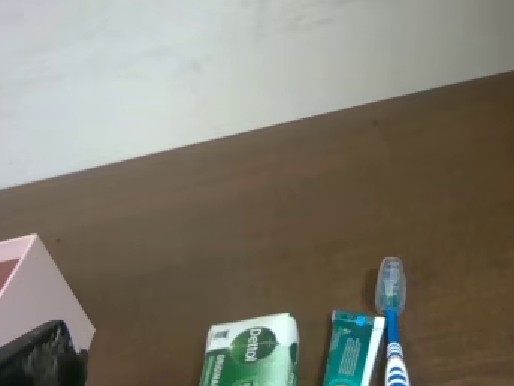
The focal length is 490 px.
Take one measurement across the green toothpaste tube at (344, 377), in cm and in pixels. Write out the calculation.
Actual span ≈ 2.4 cm
Edge pixels: (325, 374), (369, 381)
Span in the image = √((369 − 325)² + (381 − 374)²) = 45 px
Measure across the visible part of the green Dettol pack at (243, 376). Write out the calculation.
Actual span ≈ 5.2 cm
Edge pixels: (202, 376), (296, 378)
Span in the image = √((296 − 202)² + (378 − 376)²) = 94 px
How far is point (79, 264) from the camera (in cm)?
44.5
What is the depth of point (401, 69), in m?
0.612
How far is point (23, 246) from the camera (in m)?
0.317
